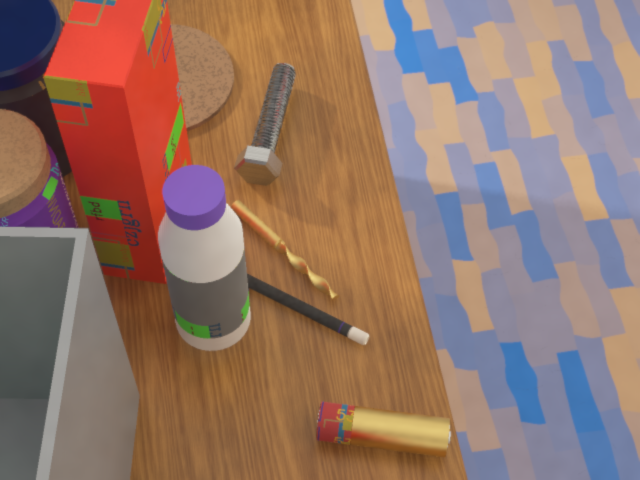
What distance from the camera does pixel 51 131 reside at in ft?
2.149

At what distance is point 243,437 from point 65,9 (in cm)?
34.7

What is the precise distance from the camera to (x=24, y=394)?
23.98 inches

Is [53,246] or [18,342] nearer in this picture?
[53,246]

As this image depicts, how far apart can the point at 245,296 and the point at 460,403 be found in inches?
28.77

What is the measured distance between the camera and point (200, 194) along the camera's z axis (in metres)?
0.536

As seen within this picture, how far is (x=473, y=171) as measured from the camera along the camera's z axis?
147.6cm

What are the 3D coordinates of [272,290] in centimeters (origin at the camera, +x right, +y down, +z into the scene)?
(-2.8, 2.9, 64.7)

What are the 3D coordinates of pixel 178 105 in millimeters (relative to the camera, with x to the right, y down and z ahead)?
(-79, -75, 621)

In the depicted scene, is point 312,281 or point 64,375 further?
point 312,281

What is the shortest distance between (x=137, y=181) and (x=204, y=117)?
16.0cm

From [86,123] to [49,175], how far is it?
4.3 cm

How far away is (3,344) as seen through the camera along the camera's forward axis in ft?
1.833

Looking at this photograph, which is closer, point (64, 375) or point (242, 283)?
point (64, 375)

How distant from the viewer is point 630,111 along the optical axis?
1.534 m

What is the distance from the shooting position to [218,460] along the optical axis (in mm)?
598

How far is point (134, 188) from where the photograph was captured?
0.576 m
